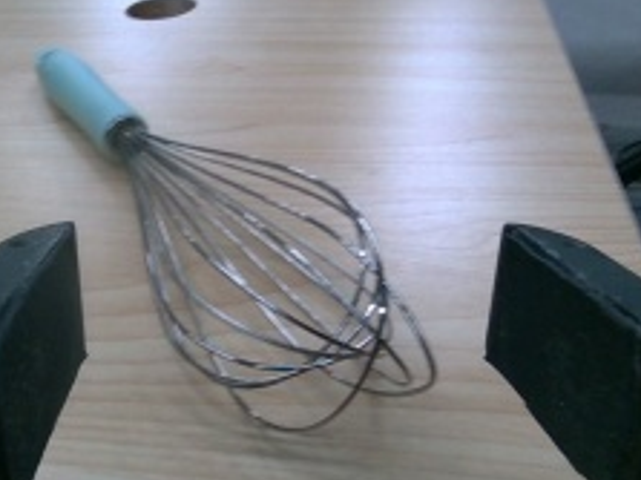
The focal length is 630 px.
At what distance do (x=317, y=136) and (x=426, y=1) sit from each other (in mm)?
189

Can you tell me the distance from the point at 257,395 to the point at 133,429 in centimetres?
3.5

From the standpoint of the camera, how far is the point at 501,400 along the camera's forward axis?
17.3 cm

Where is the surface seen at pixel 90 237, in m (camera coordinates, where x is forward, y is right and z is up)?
(0.227, -0.086, 0.001)

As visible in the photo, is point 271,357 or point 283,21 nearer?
point 271,357

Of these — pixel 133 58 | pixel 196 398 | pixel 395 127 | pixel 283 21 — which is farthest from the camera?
pixel 283 21

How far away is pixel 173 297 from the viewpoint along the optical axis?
20.3 centimetres

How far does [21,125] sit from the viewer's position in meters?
0.297

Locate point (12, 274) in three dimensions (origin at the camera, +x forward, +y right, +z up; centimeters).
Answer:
(7.8, -4.0, -0.5)

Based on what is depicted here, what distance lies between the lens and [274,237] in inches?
8.88

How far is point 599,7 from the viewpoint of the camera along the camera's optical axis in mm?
2226

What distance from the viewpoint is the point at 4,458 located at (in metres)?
0.067

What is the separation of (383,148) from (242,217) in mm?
75

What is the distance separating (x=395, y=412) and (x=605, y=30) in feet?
7.278

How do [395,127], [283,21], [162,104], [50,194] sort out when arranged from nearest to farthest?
[50,194], [395,127], [162,104], [283,21]

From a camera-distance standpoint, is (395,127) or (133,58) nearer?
(395,127)

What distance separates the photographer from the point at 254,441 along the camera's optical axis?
0.161 meters

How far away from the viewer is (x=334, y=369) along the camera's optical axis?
181 millimetres

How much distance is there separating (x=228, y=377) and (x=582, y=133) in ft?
0.642

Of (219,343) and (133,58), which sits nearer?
(219,343)

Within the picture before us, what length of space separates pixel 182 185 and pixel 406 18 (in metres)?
0.212

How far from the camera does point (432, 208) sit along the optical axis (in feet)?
0.788

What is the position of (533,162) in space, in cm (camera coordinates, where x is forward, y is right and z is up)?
(26.4, 8.5, 3.1)
